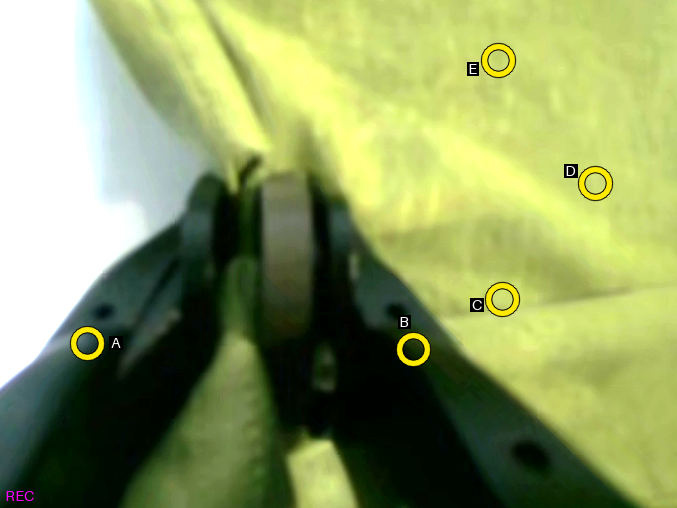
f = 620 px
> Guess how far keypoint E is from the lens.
roughly 151 mm
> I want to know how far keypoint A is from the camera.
roughly 74 mm
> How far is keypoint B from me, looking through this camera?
roughly 78 mm
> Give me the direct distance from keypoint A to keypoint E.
roughly 117 mm
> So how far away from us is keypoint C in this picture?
roughly 151 mm
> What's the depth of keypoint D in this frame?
roughly 158 mm
